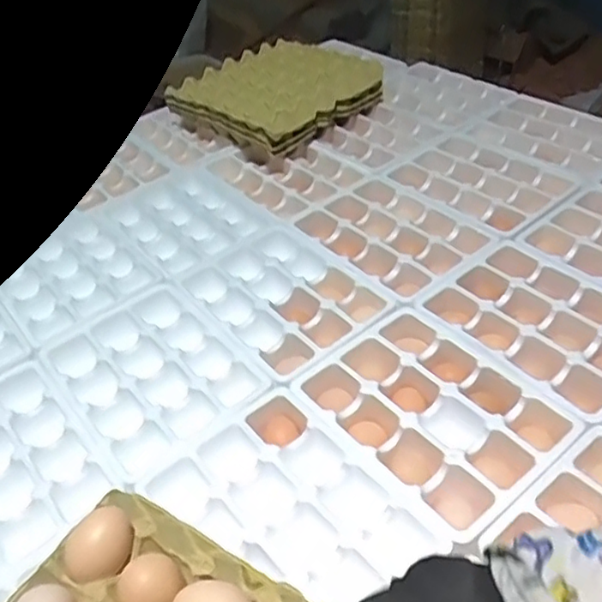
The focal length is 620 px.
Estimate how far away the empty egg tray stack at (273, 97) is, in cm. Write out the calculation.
Endpoints: (164, 96), (383, 71)
Physical span: about 40.6 cm
Span in the image = sqrt((383 - 164)^2 + (96 - 71)^2) = 220 px
Distance from the camera = focal length * physical span / span in the image = 620 * 40.6 / 220 = 114.4 cm
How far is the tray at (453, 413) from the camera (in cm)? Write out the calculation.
Endpoints: (361, 336), (525, 488)
Physical span: about 23.0 cm
Span in the image = sqrt((525 - 361)^2 + (488 - 336)^2) = 224 px
Distance from the camera = focal length * physical span / span in the image = 620 * 23.0 / 224 = 63.7 cm
